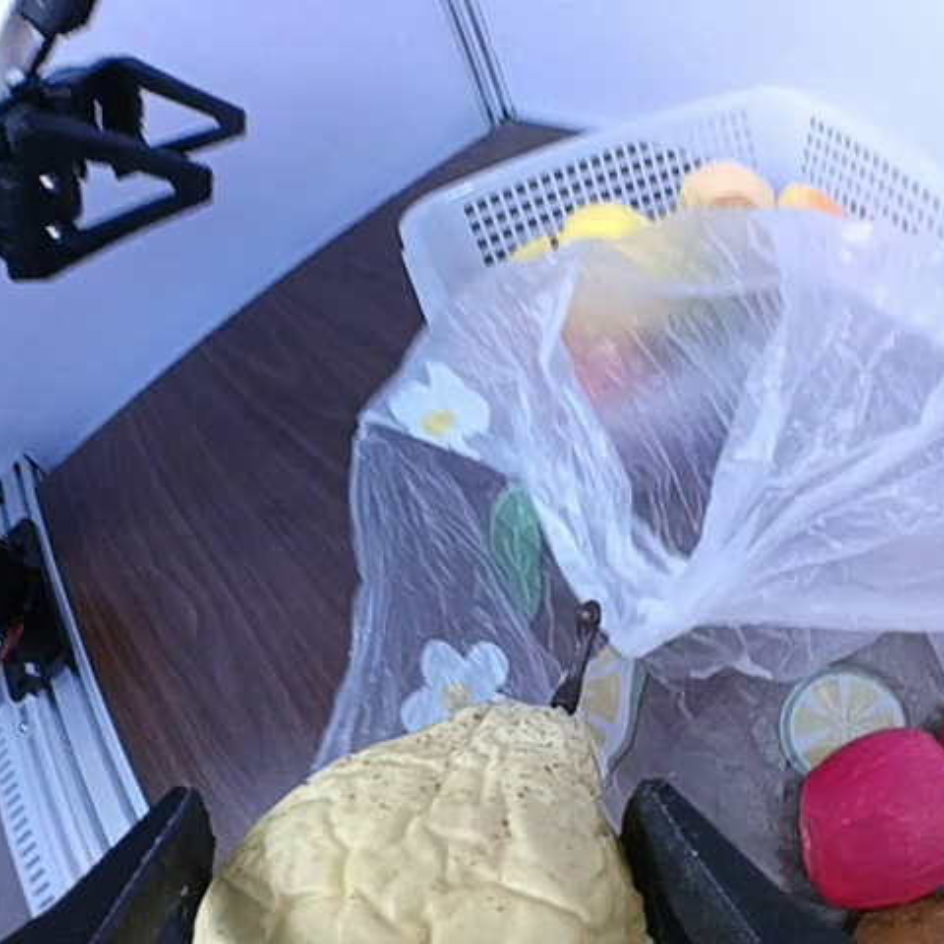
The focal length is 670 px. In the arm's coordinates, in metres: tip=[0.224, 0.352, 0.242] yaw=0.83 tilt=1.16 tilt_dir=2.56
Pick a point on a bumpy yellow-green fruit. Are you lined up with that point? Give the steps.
Bumpy yellow-green fruit: at (465, 830)
Where the gripper would land, going straight down: (421, 825)
Gap right in the picture ≈ 0.012 m
Gap up in the picture ≈ -0.005 m
Picture right, in the arm's axes = (cos(yaw), sin(yaw)) = (cos(0.83), sin(0.83)) = (0.675, 0.738)
Picture up, in the arm's axes = (-sin(yaw), cos(yaw)) = (-0.738, 0.675)
Move = gap right × picture right + gap up × picture up = 0.012 × (0.675, 0.738) + (-0.005) × (-0.738, 0.675) = (0.012, 0.005) m
New position = tip + move = (0.224, 0.352) + (0.012, 0.005) = (0.236, 0.357) m
Distance to move = √(0.012² + 0.005²) = 0.013 m
Lined up (within 0.02 m)? 0.013 < 0.02, so yes
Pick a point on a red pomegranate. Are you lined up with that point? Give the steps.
Red pomegranate: at (884, 825)
Where the gripper would land, going straight down: (421, 825)
Gap right in the picture ≈ 0.122 m
Gap up in the picture ≈ -0.003 m
Picture right, in the arm's axes = (cos(yaw), sin(yaw)) = (cos(0.83), sin(0.83)) = (0.675, 0.738)
Picture up, in the arm's axes = (-sin(yaw), cos(yaw)) = (-0.738, 0.675)
Move = gap right × picture right + gap up × picture up = 0.122 × (0.675, 0.738) + (-0.003) × (-0.738, 0.675) = (0.085, 0.088) m
New position = tip + move = (0.224, 0.352) + (0.085, 0.088) = (0.309, 0.440) m
Distance to move = √(0.085² + 0.088²) = 0.122 m
Lined up (within 0.02 m)? 0.122 ≥ 0.02, so no
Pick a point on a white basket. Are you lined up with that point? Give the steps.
White basket: at (465, 227)
Where the gripper would land, going straight down: (421, 825)
Gap right in the picture ≈ -0.008 m, ignoring height (the point only appears right of the landing spot because of the viewpoint)
Gap up in the picture ≈ 0.422 m
Picture right, in the arm's axes = (cos(yaw), sin(yaw)) = (cos(0.83), sin(0.83)) = (0.675, 0.738)
Picture up, in the arm's axes = (-sin(yaw), cos(yaw)) = (-0.738, 0.675)
Move = gap right × picture right + gap up × picture up = -0.008 × (0.675, 0.738) + 0.422 × (-0.738, 0.675) = (-0.317, 0.279) m
New position = tip + move = (0.224, 0.352) + (-0.317, 0.279) = (-0.093, 0.631) m
Distance to move = √((-0.317)² + 0.279²) = 0.422 m
Lined up (within 0.02 m)? 0.422 ≥ 0.02, so no
